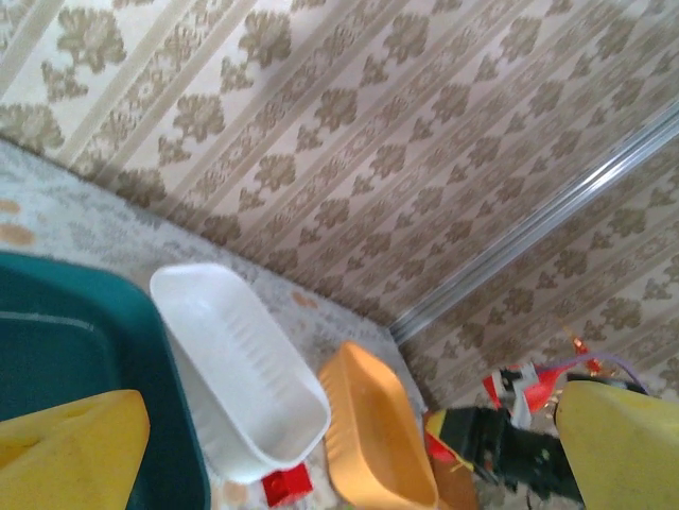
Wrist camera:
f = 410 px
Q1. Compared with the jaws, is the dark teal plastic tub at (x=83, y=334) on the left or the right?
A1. left

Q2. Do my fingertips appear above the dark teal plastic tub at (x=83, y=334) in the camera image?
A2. no

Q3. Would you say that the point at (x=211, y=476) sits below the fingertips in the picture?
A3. yes

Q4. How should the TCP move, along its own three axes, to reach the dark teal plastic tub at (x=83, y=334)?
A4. left 24.5 cm, then down 16.1 cm, then forward 24.1 cm

